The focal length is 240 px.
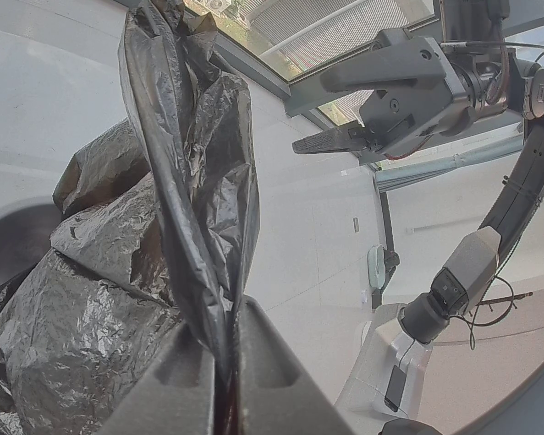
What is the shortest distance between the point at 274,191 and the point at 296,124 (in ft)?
1.503

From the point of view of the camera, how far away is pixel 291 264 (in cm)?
102.1

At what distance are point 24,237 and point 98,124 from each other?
0.275m

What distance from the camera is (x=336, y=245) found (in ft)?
4.911

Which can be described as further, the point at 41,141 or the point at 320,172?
the point at 320,172

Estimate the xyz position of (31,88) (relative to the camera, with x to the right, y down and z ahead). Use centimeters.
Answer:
(-45.0, -23.2, 25.9)

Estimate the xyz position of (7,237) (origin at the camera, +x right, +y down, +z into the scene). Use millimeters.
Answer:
(-426, 58, 246)

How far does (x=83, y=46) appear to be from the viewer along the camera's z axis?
336mm

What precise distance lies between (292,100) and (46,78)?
102.1cm

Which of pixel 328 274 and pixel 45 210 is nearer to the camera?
pixel 45 210

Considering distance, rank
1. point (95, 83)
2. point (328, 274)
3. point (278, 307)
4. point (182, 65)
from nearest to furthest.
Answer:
point (182, 65)
point (95, 83)
point (278, 307)
point (328, 274)

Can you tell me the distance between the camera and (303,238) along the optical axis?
1.130 metres

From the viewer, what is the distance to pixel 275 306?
0.902 m

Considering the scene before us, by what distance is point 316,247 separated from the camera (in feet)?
4.089

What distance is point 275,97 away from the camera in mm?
1046

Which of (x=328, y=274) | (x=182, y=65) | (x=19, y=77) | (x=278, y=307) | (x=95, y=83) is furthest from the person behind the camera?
(x=328, y=274)

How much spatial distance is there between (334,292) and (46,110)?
152.9 cm

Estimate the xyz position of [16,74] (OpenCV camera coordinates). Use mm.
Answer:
(-472, -253, 228)

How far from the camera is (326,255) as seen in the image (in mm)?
1352

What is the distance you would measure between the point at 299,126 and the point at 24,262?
123.6cm

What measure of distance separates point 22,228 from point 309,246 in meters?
1.090

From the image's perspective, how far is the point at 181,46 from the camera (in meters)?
0.086

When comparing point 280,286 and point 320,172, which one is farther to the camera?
point 320,172
